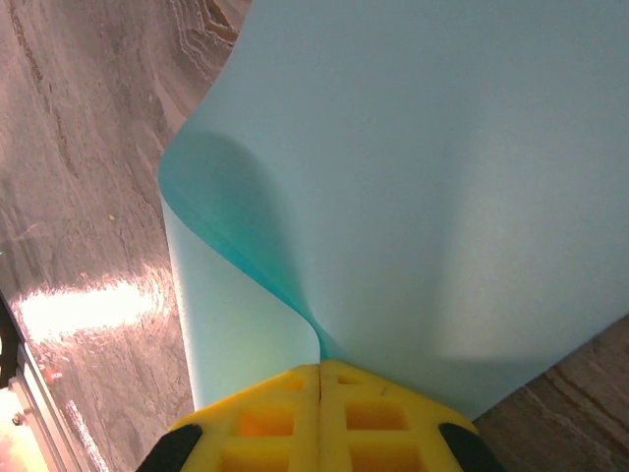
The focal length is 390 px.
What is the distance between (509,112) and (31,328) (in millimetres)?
312

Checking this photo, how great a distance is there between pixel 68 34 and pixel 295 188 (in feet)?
0.457

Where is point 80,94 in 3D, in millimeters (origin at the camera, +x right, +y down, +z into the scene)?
(-99, -60, 160)

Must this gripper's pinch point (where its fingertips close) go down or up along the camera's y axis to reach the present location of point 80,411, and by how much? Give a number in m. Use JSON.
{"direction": "down", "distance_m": 0.067}

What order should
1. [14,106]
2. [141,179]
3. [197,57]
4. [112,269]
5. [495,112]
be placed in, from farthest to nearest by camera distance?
1. [14,106]
2. [112,269]
3. [141,179]
4. [197,57]
5. [495,112]

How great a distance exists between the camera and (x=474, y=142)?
0.218 feet

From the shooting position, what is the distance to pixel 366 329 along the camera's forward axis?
3.33 inches

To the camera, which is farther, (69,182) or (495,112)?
(69,182)

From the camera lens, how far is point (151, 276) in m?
0.144

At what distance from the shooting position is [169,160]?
12.2cm

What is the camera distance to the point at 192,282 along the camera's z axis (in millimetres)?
121

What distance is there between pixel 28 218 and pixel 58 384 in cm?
10.6

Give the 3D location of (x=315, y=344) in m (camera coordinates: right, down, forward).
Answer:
(0.000, 0.026, 0.093)

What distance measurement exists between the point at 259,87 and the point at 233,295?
57 millimetres

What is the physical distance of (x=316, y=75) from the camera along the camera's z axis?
0.276 feet

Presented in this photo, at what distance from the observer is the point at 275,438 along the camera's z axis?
6.0 cm

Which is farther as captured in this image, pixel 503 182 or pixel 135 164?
pixel 135 164

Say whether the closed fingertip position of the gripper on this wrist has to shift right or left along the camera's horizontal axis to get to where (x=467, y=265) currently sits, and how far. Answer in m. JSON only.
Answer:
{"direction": "right", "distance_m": 0.027}

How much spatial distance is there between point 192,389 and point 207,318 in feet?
0.118

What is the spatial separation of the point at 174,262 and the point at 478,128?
0.336 feet

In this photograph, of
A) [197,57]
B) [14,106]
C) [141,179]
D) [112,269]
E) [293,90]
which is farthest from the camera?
[14,106]

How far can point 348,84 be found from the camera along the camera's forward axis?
0.260 feet

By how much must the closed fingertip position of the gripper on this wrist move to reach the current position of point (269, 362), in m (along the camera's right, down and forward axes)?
(-0.014, -0.001, 0.011)

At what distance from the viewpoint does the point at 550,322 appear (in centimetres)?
6.3

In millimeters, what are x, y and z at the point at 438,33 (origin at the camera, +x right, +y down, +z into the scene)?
(22, -36, 67)

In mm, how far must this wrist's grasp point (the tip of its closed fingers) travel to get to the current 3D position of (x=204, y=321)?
45

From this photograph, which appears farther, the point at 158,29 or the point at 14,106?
the point at 14,106
